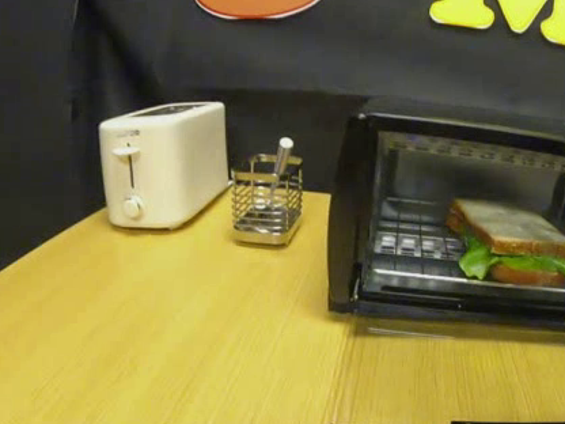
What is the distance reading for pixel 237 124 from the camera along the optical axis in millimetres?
767

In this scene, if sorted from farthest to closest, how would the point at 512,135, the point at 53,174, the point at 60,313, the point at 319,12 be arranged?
1. the point at 53,174
2. the point at 319,12
3. the point at 60,313
4. the point at 512,135

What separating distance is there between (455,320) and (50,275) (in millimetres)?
433

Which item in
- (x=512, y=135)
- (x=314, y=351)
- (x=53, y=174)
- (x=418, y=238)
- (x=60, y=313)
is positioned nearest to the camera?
(x=512, y=135)

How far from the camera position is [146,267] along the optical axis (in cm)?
46.3

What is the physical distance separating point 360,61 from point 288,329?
53.6 centimetres

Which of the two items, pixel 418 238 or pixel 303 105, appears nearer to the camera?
pixel 418 238

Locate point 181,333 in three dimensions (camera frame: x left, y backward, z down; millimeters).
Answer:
(88, -343, 109)

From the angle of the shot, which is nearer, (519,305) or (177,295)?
(519,305)

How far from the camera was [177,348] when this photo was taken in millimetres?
322

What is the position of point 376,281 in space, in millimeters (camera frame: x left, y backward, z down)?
(-80, -361, 68)

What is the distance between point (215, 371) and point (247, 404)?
44 mm

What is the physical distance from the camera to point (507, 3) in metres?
0.600

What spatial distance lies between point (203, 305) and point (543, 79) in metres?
0.660

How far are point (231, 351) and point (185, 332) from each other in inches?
1.93

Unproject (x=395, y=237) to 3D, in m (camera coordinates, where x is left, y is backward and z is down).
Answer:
(-0.117, -0.437, 0.029)

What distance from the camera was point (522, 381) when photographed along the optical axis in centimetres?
26.3

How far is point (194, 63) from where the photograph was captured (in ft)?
2.476

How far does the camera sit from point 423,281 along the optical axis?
352 mm

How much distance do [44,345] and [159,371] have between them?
120 millimetres

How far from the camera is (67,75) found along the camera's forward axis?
758 millimetres

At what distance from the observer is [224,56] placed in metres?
0.738

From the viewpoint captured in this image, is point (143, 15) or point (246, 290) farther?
point (143, 15)
